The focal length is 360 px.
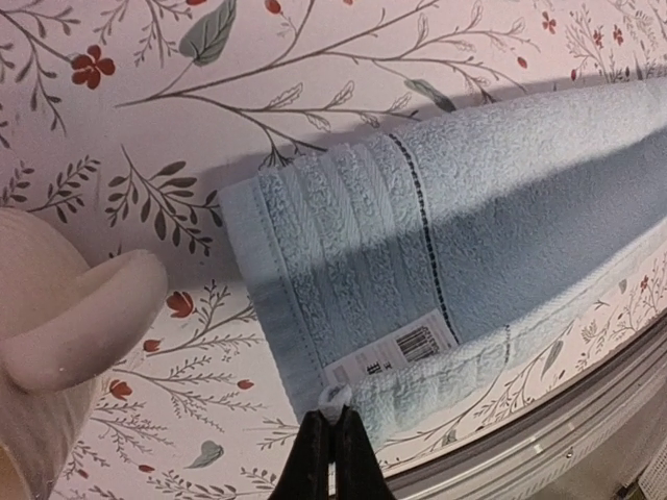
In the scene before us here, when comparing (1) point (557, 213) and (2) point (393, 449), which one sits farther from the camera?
(2) point (393, 449)

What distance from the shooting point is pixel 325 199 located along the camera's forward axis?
5.18 inches

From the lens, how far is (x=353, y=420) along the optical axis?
0.083 m

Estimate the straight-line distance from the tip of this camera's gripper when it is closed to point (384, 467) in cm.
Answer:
14.3

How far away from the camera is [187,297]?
0.455 ft

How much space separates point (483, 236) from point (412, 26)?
100mm

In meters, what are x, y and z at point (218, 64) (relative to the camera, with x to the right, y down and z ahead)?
(-0.043, -0.070, 0.120)

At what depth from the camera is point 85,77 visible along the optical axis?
0.106 meters

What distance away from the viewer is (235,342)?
0.490ft

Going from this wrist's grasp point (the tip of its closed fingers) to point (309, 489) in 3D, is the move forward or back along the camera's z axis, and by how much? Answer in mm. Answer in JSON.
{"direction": "back", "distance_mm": 36}

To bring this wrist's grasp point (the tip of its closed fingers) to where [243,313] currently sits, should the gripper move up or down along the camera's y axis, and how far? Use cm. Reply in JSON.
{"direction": "up", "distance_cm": 2.3}

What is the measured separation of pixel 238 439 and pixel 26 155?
0.548 feet

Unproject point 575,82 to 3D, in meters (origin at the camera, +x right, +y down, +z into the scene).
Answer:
(0.154, -0.102, 0.170)

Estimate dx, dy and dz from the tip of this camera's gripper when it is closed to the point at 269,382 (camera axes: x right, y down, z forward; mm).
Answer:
(-29, 14, 65)

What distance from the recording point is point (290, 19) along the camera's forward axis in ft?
0.402

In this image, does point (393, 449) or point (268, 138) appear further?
point (393, 449)

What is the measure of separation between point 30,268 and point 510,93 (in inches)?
8.77

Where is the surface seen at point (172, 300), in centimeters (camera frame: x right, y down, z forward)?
(-6.6, 2.3, 13.7)

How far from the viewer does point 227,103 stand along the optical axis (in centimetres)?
12.5

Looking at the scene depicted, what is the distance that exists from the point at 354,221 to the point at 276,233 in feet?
0.097

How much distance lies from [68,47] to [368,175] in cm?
13.4

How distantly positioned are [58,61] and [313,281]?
0.138 meters

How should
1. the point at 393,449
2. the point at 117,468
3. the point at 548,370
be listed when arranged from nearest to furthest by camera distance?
1. the point at 117,468
2. the point at 393,449
3. the point at 548,370

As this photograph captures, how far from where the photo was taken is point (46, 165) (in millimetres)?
109

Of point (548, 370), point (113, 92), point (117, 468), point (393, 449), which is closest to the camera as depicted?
point (113, 92)

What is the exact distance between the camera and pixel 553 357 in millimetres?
222

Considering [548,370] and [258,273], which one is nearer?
[258,273]
